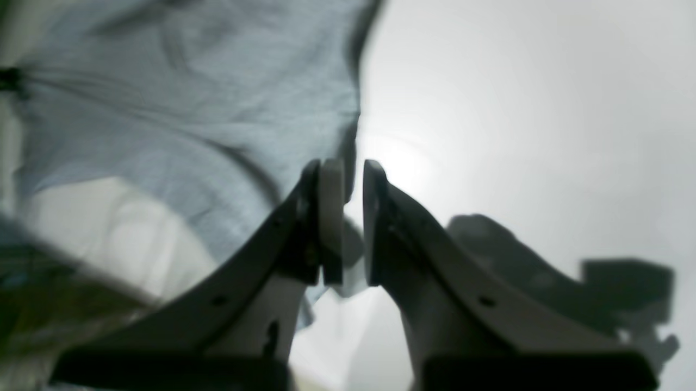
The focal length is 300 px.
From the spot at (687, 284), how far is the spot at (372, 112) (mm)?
228 mm
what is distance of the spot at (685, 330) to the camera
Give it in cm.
16.7 cm
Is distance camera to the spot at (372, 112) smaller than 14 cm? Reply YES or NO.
NO
